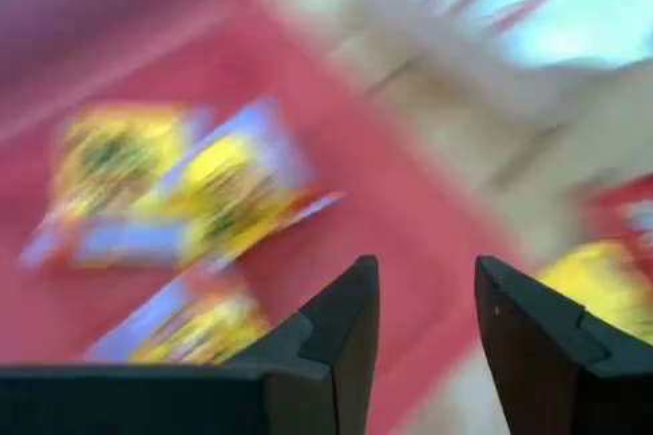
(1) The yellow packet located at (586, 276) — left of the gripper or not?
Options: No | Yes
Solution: No
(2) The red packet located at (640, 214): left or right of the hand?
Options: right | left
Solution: right
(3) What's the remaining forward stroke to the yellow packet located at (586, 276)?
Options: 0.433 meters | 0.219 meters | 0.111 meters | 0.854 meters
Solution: 0.111 meters
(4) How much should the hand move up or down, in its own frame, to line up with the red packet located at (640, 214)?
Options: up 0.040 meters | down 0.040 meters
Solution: down 0.040 meters
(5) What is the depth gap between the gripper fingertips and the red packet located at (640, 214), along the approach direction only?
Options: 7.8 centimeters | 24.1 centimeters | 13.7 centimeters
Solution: 13.7 centimeters
